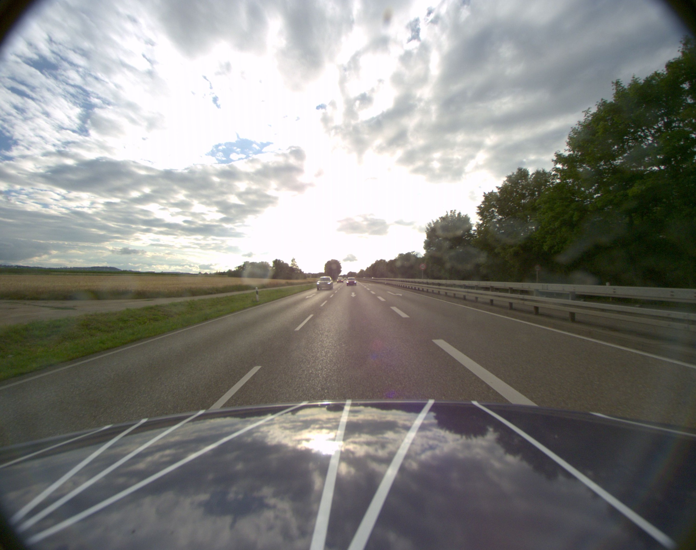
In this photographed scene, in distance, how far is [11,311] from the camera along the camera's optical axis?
1175cm

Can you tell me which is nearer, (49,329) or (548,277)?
(49,329)

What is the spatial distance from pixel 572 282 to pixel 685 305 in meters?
20.8

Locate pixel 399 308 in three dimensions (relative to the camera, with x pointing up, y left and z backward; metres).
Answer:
(-1.52, -2.53, -12.25)

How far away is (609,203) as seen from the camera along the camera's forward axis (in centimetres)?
1400

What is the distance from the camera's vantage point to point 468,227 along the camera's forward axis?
3720 centimetres

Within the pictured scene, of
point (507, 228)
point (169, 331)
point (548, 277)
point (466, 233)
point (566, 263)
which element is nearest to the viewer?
point (169, 331)

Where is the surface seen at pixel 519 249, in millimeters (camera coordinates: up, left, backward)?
(2688, -16459, -23615)

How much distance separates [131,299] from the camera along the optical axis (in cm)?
1782

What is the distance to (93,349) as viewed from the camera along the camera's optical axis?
232 inches

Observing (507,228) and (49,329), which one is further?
(507,228)

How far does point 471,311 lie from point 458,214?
38.5 meters

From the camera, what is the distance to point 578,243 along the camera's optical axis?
55.4ft

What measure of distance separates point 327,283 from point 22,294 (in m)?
23.6

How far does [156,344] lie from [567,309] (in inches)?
436

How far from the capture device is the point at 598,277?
19422 mm

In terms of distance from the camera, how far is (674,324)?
14.3 ft

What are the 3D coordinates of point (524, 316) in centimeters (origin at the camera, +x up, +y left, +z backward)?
(-137, -615, -857)

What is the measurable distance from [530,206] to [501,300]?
60.7ft

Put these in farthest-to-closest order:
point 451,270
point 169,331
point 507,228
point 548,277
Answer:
point 451,270 → point 507,228 → point 548,277 → point 169,331

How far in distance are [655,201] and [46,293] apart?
123 ft

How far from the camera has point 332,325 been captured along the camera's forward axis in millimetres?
8510
